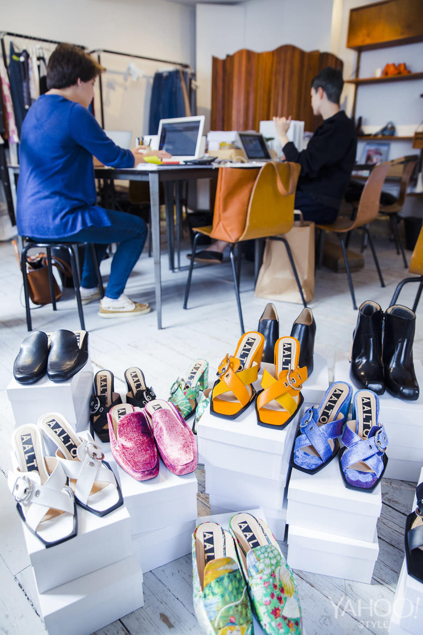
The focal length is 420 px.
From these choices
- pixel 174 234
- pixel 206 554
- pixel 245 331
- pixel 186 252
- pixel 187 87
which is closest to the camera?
pixel 206 554

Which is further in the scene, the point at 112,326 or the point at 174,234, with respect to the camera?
the point at 174,234

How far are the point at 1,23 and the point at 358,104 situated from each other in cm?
387

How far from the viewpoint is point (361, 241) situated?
421 centimetres

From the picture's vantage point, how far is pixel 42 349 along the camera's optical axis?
1170 mm

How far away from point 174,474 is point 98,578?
23 cm

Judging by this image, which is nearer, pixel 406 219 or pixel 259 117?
pixel 406 219

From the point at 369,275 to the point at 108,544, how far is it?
2845 millimetres

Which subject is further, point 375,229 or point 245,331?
point 375,229

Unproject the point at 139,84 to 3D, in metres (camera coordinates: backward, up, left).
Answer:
(-5.30, 2.96, 0.91)

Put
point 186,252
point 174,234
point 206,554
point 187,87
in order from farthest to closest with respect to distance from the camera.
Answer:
1. point 187,87
2. point 174,234
3. point 186,252
4. point 206,554

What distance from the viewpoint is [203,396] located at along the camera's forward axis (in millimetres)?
1280

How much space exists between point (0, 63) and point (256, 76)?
274 centimetres

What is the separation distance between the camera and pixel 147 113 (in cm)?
550

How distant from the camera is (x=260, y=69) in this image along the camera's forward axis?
16.1 feet

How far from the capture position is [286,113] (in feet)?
15.8

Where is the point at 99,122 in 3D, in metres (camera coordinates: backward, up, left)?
(-5.04, 2.35, 1.35)

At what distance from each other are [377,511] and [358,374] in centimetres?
44

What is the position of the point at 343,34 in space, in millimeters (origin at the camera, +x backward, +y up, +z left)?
(-4703, 3189, -1486)

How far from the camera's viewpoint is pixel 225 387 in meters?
0.99

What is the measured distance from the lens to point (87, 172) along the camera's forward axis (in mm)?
2020

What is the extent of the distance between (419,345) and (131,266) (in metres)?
1.53

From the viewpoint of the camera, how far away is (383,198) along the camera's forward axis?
150 inches
